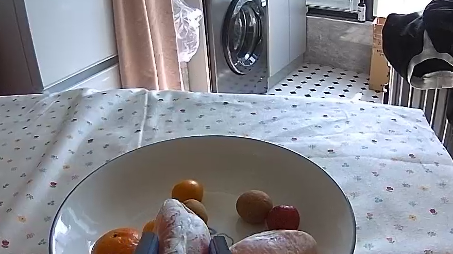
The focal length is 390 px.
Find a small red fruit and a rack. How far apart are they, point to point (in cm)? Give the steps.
Small red fruit: at (282, 217), depth ≈ 26.4 cm
Rack: at (439, 106), depth ≈ 99.9 cm
Difference in the image plane ≈ 73.6 cm
Depth difference = 99.9 - 26.4 = 73.5 cm
Straight-line distance = √(difference in the image plane² + depth difference²) = √(73.6² + 73.5²) = 104.0 cm
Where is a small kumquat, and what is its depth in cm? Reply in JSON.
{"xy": [187, 191], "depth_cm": 30.2}
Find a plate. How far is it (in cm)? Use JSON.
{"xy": [279, 150], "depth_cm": 31.4}
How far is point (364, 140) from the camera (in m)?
0.384
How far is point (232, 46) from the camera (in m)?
1.850
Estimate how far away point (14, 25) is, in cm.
100.1
